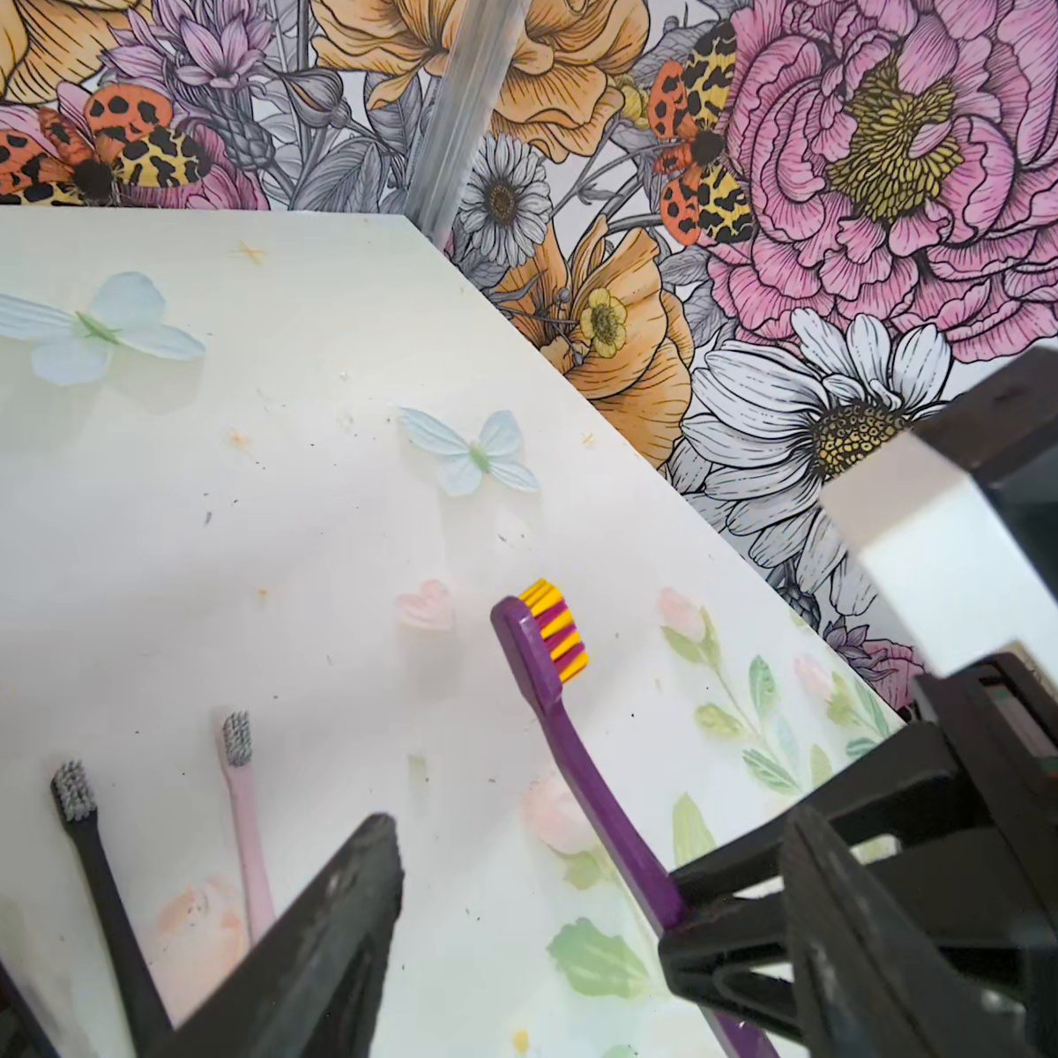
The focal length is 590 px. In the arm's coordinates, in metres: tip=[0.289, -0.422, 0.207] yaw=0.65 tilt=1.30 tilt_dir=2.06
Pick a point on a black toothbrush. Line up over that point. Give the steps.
Black toothbrush: pixel (77, 806)
Where the gripper would land: (326, 1025)
Offset right in the image ≈ -0.106 m
Offset up in the image ≈ 0.053 m
Image right, in the arm's axes = (cos(yaw), sin(yaw)) = (cos(0.65), sin(0.65)) = (0.796, 0.605)
Image up, in the arm's axes = (-sin(yaw), cos(yaw)) = (-0.605, 0.796)
Move = offset right * image right + offset up * image up = -0.106 * (0.796, 0.605) + 0.053 * (-0.605, 0.796) = (-0.116, -0.022) m
Target = tip + move = (0.289, -0.422) + (-0.116, -0.022) = (0.173, -0.444) m
Length of the move = sqrt((-0.116)^2 + (-0.022)^2) = 0.118 m
Lined up already (within 0.02 m)? 0.118 >= 0.02, so no
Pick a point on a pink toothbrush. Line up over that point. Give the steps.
Pink toothbrush: pixel (235, 733)
Where the gripper would land: (326, 1025)
Offset right in the image ≈ -0.067 m
Offset up in the image ≈ 0.091 m
Image right, in the arm's axes = (cos(yaw), sin(yaw)) = (cos(0.65), sin(0.65)) = (0.796, 0.605)
Image up, in the arm's axes = (-sin(yaw), cos(yaw)) = (-0.605, 0.796)
Move = offset right * image right + offset up * image up = -0.067 * (0.796, 0.605) + 0.091 * (-0.605, 0.796) = (-0.108, 0.032) m
Target = tip + move = (0.289, -0.422) + (-0.108, 0.032) = (0.181, -0.390) m
Length of the move = sqrt((-0.108)^2 + 0.032^2) = 0.113 m
Lined up already (within 0.02 m)? 0.113 >= 0.02, so no
